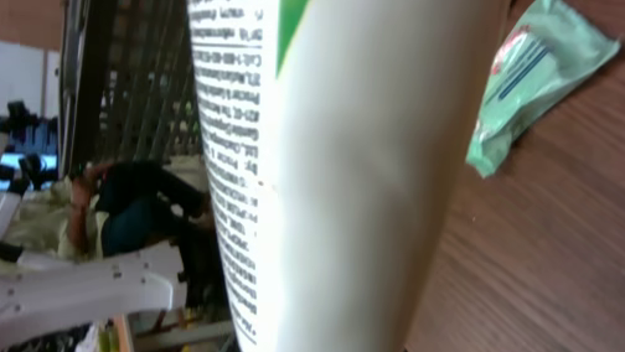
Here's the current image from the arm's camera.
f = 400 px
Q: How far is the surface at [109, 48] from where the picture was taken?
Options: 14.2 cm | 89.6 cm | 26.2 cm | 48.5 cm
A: 48.5 cm
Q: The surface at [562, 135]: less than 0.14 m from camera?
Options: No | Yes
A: No
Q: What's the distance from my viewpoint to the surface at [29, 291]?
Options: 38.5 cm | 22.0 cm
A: 38.5 cm
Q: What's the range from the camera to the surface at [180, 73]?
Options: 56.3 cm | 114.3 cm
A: 56.3 cm
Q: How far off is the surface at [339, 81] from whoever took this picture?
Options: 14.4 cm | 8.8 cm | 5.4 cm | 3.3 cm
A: 5.4 cm
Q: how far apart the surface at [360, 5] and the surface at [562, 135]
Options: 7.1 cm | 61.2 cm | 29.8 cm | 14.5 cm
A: 29.8 cm
